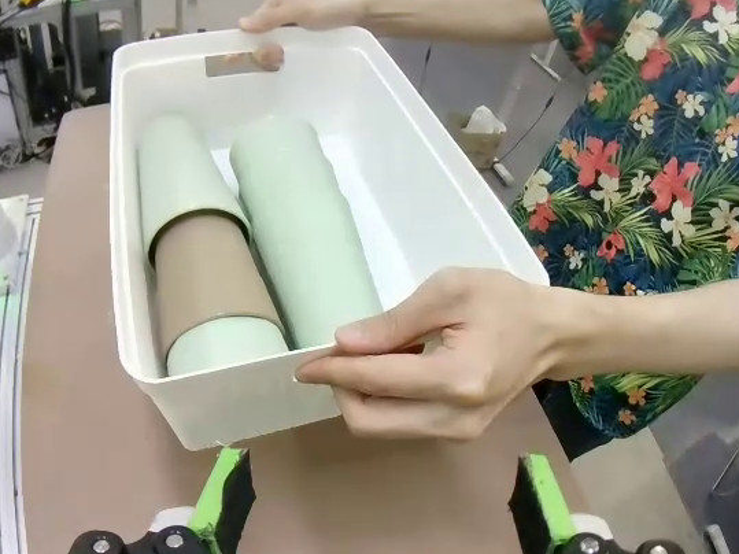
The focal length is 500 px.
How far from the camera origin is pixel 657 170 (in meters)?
0.484

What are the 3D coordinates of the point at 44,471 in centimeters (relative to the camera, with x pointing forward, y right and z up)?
(40.5, -33.7, -19.6)

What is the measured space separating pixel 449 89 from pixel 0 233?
2973mm

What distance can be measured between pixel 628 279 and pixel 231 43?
0.518 metres

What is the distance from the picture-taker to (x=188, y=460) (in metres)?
0.455

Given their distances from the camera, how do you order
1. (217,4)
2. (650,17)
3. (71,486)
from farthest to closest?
(217,4) → (650,17) → (71,486)

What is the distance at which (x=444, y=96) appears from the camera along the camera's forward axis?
3.062 m

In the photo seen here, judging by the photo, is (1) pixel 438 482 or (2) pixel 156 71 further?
(1) pixel 438 482

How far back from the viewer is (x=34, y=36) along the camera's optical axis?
6.062 ft

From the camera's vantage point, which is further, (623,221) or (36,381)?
(623,221)

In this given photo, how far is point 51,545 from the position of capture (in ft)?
1.178

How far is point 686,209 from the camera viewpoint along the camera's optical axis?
18.02 inches

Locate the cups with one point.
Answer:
(303,226)

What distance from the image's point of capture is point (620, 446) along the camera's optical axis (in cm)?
160.1

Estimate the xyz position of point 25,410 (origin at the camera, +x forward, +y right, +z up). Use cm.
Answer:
(44.1, -38.3, -14.2)

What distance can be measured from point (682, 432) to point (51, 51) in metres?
3.576

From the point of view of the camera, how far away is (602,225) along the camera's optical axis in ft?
1.876

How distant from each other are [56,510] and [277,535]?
9.01 inches
